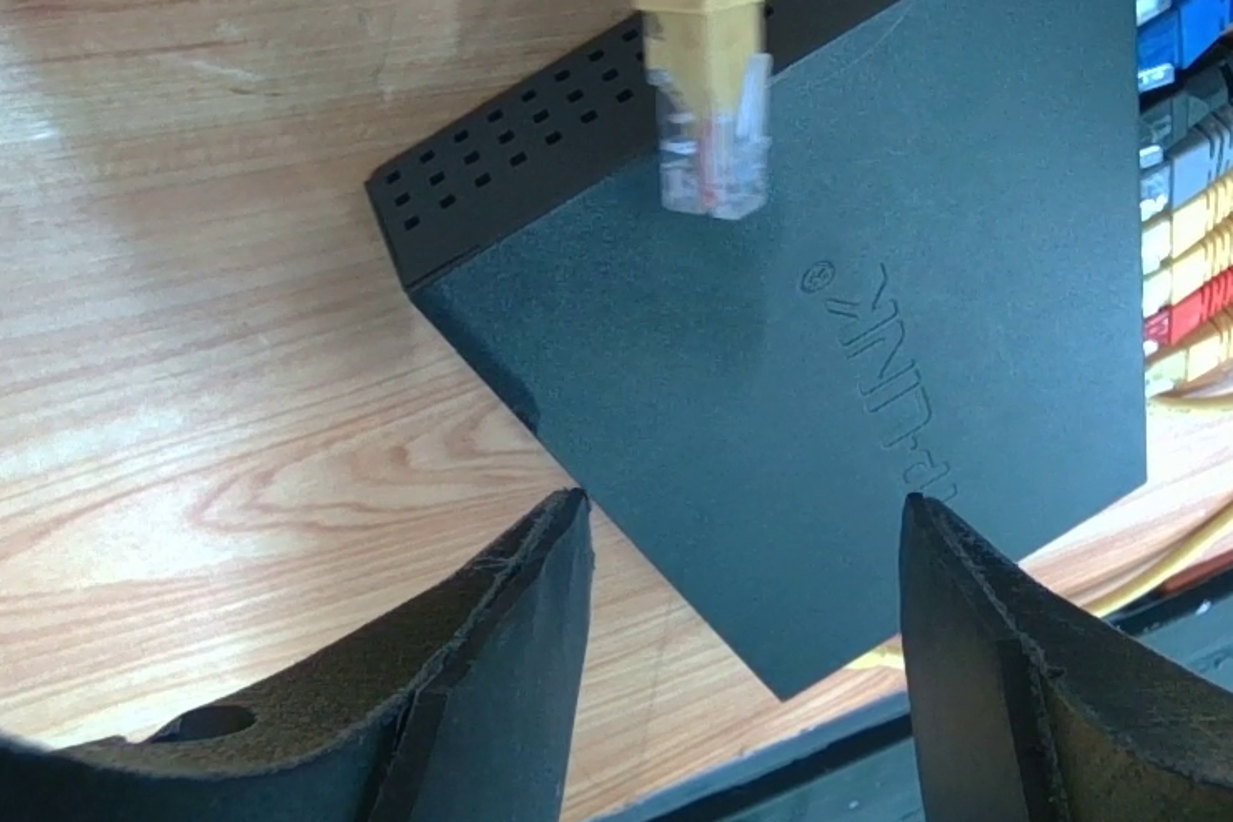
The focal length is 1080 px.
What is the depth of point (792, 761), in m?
0.355
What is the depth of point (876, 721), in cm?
37.2
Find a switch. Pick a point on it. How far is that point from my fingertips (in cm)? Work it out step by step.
Where the fingertips would meet: at (743, 524), depth ~ 14.9 cm
Switch: at (844, 278), depth ~ 15.4 cm
Forward = object depth - fingertip depth = 15.4 - 14.9 = 0.5 cm
Right of the fingertips ~ 1.4 cm
Down from the fingertips ~ -3.4 cm
Total distance = sqrt(forward**2 + right**2 + down**2) = sqrt(0.5**2 + 1.4**2 + (-3.4)**2) = 3.7 cm
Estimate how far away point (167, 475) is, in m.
0.158
